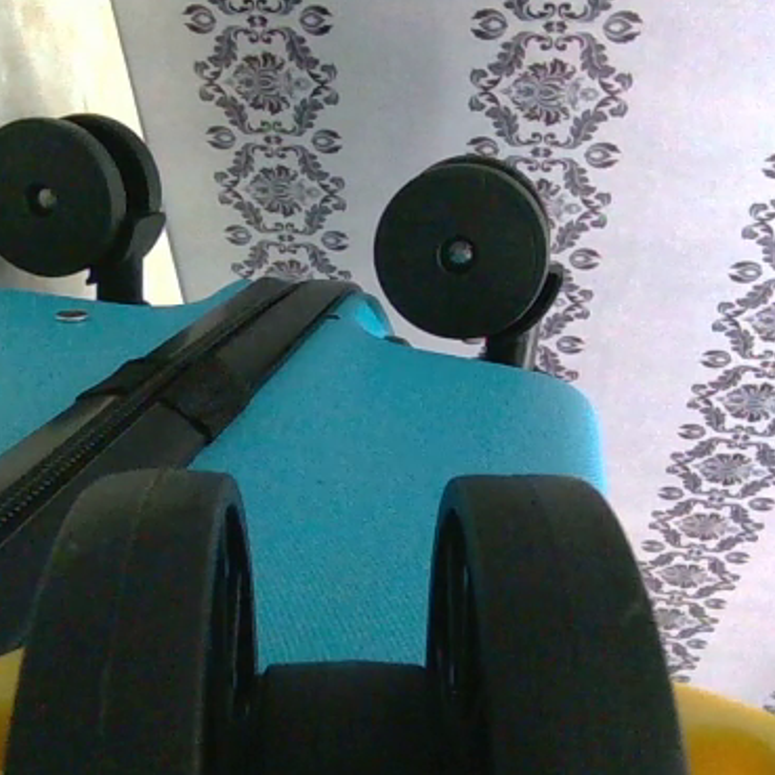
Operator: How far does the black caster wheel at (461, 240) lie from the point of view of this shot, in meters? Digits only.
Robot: 0.285
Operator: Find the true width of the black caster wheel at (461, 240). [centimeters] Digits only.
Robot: 6.0
